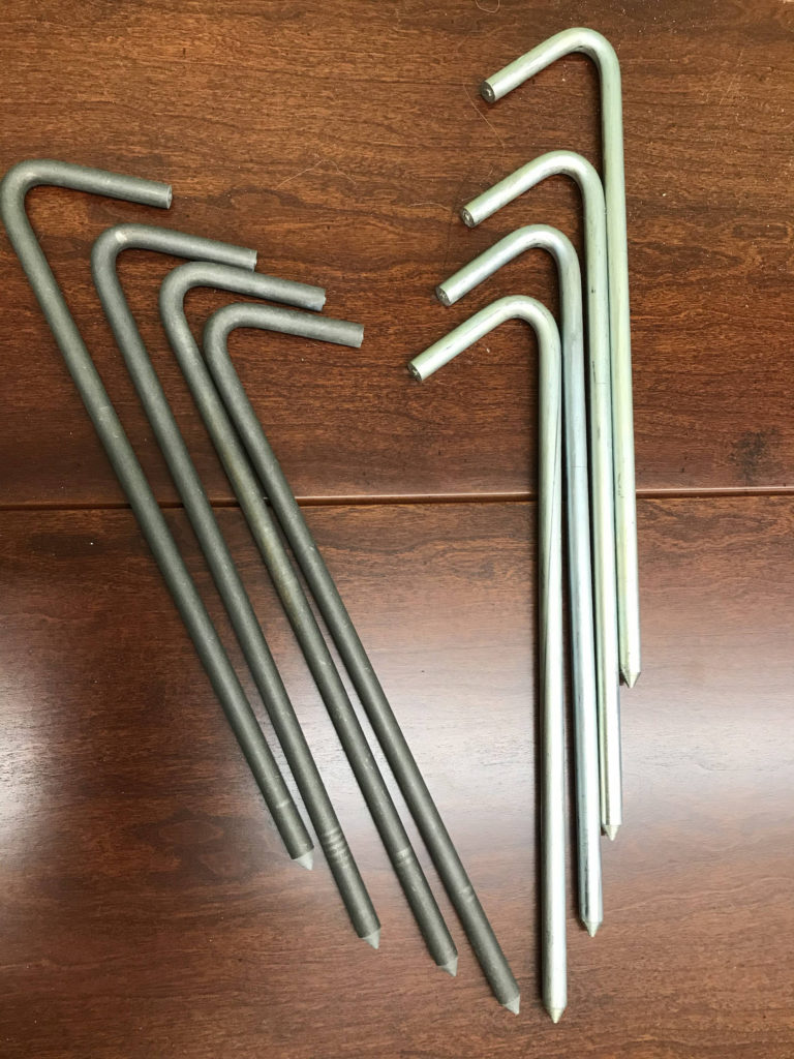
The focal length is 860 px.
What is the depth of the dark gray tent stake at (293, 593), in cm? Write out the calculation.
Edge pixels: (223, 266), (437, 964)
Real size: about 30.6 cm
Size in the image = sqrt((437 - 223)^2 + (964 - 266)^2) = 730 px
Distance from the camera = focal length * real size / size in the image = 860 * 30.6 / 730 = 36.0 cm
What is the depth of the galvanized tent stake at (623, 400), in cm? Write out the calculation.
Edge pixels: (581, 29), (623, 680)
Real size: about 29.4 cm
Size in the image = sqrt((623 - 581)^2 + (680 - 29)^2) = 652 px
Distance from the camera = focal length * real size / size in the image = 860 * 29.4 / 652 = 38.8 cm
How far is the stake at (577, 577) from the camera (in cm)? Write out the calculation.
Edge pixels: (456, 273), (599, 920)
Real size: about 28.7 cm
Size in the image = sqrt((599 - 456)^2 + (920 - 273)^2) = 663 px
Distance from the camera = focal length * real size / size in the image = 860 * 28.7 / 663 = 37.2 cm
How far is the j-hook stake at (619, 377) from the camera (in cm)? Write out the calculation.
Edge pixels: (581, 28), (623, 681)
Real size: about 29.4 cm
Size in the image = sqrt((623 - 581)^2 + (681 - 28)^2) = 654 px
Distance from the camera = focal length * real size / size in the image = 860 * 29.4 / 654 = 38.7 cm
